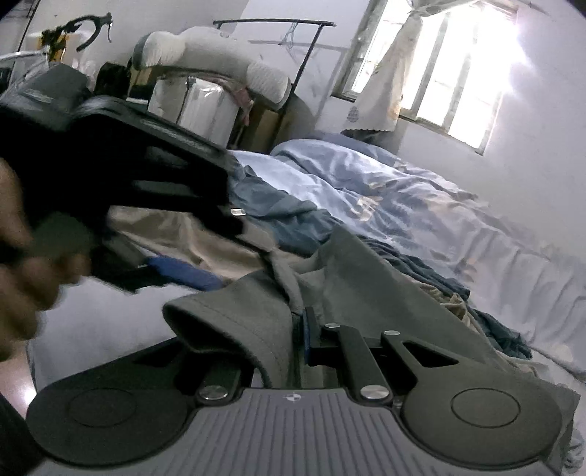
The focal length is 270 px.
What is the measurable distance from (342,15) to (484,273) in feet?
5.580

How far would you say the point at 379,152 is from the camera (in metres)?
1.227

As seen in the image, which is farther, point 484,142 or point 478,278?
point 484,142

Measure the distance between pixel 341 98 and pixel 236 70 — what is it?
2.139 ft

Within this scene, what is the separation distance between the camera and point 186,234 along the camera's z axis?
0.308 meters

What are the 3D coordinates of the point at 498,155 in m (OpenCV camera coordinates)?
(1.021, -0.459, 1.020)

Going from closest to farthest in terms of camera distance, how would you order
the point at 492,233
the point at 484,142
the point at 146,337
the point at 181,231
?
1. the point at 146,337
2. the point at 181,231
3. the point at 492,233
4. the point at 484,142

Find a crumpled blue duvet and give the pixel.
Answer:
(385, 190)

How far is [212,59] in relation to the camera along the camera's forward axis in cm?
98.5

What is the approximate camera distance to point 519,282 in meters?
0.635

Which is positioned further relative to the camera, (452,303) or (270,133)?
(270,133)

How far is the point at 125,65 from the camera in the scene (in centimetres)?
117.9

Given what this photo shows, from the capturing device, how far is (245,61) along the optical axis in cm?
104.5

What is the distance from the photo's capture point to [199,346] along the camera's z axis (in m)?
0.073

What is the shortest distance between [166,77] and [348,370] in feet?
4.504

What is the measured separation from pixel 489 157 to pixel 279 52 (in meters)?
1.453

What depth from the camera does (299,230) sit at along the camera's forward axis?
0.375 m

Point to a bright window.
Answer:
(438, 72)

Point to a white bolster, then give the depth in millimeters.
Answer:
[219,55], 984 millimeters

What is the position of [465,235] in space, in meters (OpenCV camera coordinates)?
(0.552, -0.039, 0.752)
